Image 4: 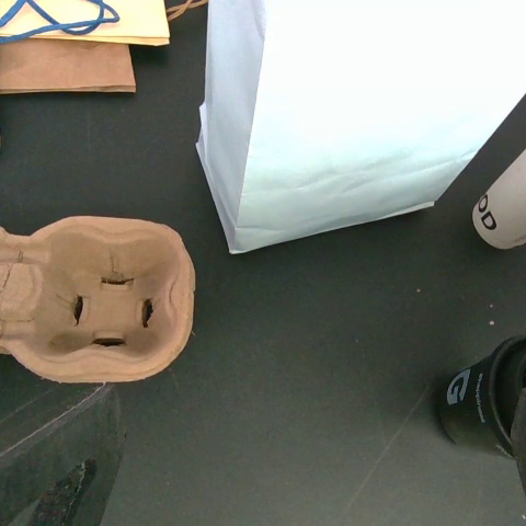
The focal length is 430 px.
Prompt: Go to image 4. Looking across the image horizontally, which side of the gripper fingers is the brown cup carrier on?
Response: Left.

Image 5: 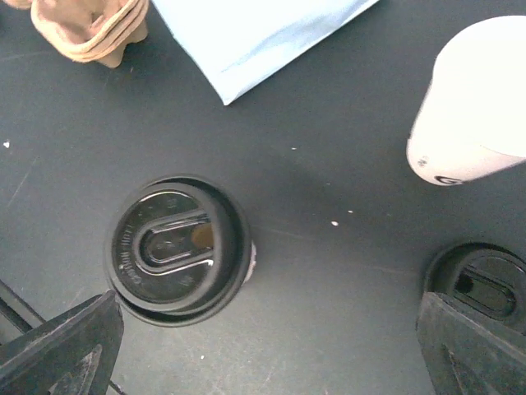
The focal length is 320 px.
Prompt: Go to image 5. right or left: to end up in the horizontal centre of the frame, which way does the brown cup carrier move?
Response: Right.

